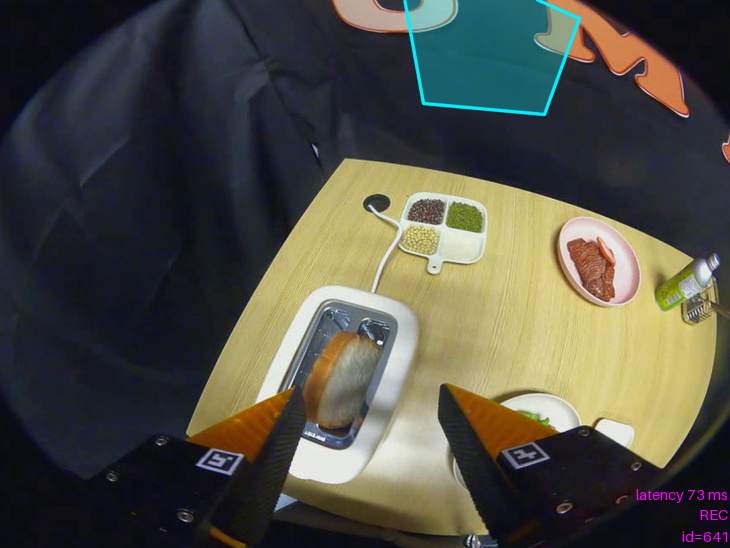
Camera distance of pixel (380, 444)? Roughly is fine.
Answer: It's about 33cm away.
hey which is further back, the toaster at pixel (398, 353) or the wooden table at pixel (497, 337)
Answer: Probably the wooden table.
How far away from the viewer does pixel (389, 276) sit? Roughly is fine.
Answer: Looks like 47cm.
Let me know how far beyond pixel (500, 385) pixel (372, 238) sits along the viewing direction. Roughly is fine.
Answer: My estimate is 18cm.
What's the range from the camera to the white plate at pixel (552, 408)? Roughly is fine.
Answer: Roughly 29cm from the viewpoint.
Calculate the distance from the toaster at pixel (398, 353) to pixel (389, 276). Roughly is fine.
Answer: About 25cm, straight-line.
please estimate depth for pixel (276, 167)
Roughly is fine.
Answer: That's 79cm.
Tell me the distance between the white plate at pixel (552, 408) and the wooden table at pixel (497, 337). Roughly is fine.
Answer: It comes to 16cm.
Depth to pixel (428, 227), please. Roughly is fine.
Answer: Roughly 50cm.
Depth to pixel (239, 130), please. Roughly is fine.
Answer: It's 63cm away.
